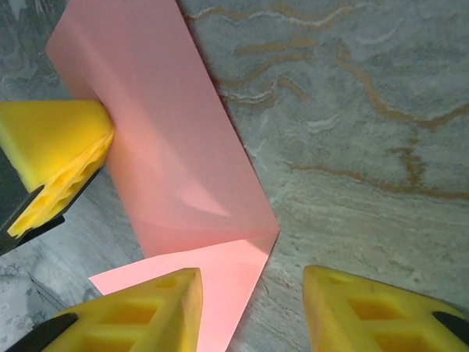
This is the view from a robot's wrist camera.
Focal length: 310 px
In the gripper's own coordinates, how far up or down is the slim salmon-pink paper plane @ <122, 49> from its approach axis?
up: 63mm

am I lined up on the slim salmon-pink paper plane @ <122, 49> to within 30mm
no

